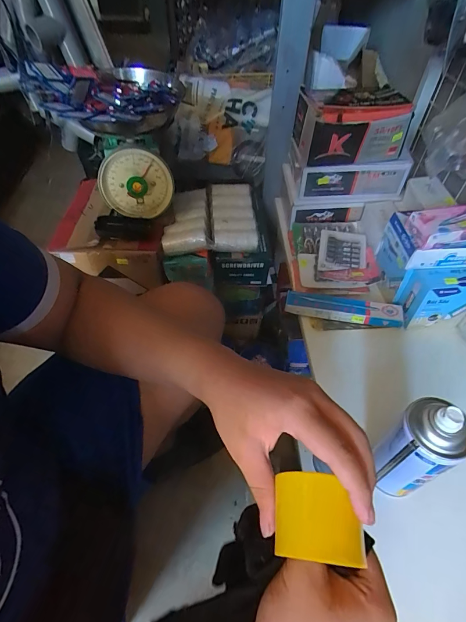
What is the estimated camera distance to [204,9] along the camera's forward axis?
1633 millimetres

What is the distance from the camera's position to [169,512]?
29.86 inches

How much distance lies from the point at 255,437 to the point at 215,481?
0.607 m

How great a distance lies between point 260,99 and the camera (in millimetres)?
829

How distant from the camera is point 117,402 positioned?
414 mm

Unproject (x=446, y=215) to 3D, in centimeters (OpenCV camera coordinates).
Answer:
(33.8, -15.1, 52.1)

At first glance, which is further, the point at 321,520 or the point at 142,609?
the point at 142,609

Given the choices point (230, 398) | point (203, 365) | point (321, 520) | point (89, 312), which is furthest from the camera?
point (89, 312)

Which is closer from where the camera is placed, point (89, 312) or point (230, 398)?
point (230, 398)

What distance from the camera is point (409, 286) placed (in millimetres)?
581

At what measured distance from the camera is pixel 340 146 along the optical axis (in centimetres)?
63.6

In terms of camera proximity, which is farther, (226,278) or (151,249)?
(226,278)

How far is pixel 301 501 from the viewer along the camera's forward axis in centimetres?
22.3

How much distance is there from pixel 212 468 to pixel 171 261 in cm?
50.2

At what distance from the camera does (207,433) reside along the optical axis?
0.821 metres

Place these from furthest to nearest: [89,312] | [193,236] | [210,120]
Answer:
[210,120] > [193,236] > [89,312]

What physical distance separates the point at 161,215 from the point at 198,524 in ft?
2.275

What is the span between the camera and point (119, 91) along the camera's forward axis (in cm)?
52.3

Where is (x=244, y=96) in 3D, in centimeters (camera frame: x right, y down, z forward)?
(3.0, -54.4, 83.4)

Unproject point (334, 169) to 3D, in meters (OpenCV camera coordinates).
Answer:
(0.211, -0.294, 0.683)

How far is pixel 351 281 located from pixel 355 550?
46.7 centimetres

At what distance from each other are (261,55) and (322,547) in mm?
1384

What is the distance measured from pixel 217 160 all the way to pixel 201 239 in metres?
0.302
